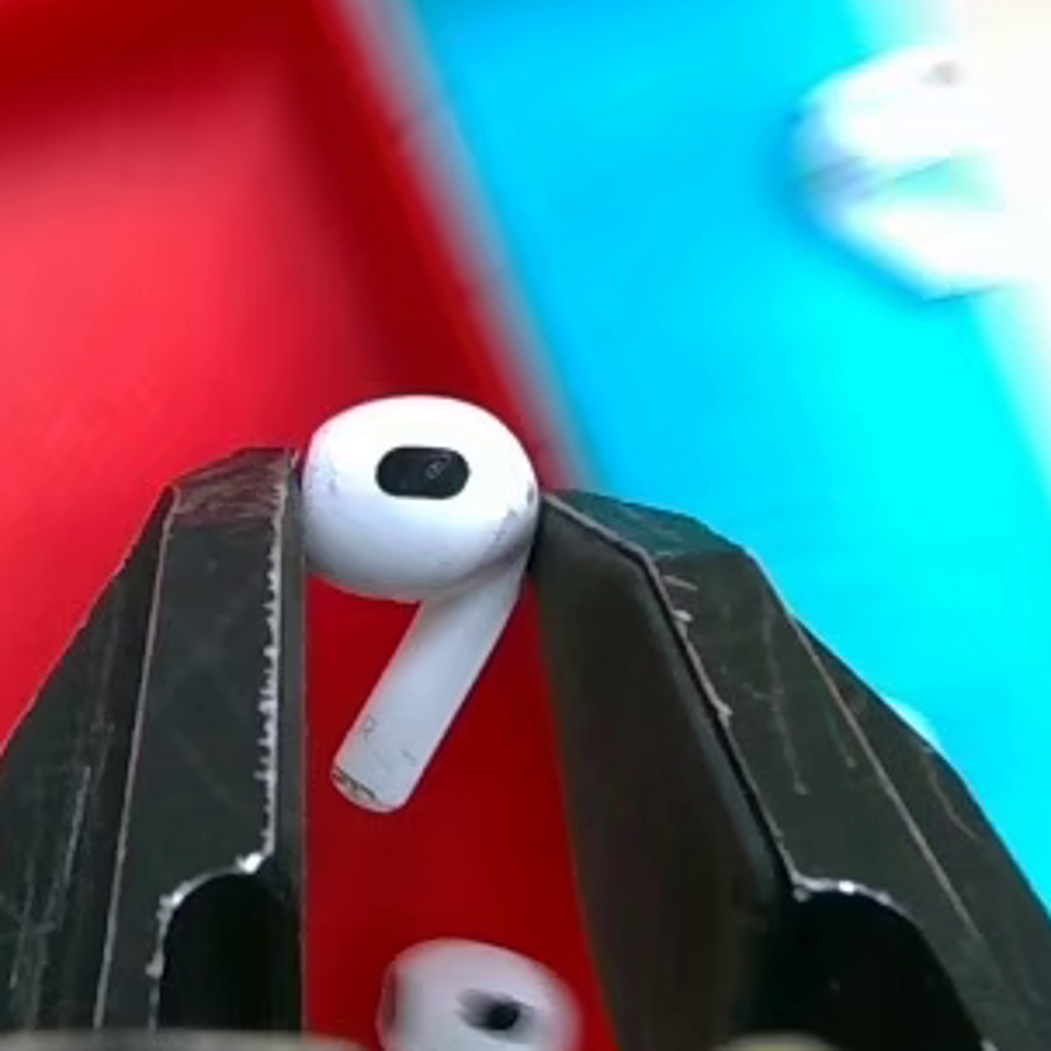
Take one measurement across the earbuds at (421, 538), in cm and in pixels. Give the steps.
Real span ≈ 3.1 cm
Opposite edges: (421, 397), (421, 778)
Apparent span = 778 − 397 = 381 px
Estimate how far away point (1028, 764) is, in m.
0.172
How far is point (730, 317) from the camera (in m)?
0.159
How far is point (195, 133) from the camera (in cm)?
14.5
